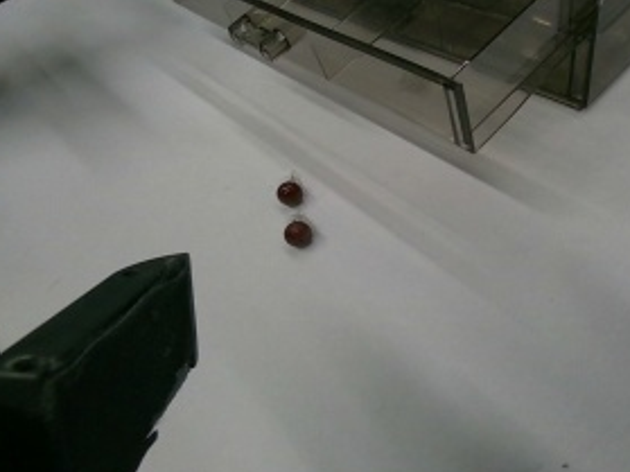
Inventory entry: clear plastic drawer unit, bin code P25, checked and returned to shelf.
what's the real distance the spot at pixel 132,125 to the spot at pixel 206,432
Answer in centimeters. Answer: 19.9 cm
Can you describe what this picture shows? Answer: Two small, round, dark red objects sit on a pale surface, with a smoky transparent plastic container at the top and part of a dark gripper at the lower left.
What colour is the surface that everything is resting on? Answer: White or pale grey
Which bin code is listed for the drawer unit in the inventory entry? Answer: P25
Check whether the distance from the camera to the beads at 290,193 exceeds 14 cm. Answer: Yes
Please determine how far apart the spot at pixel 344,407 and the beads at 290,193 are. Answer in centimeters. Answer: 9.5 cm
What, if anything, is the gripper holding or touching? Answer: Nothing that can be seen
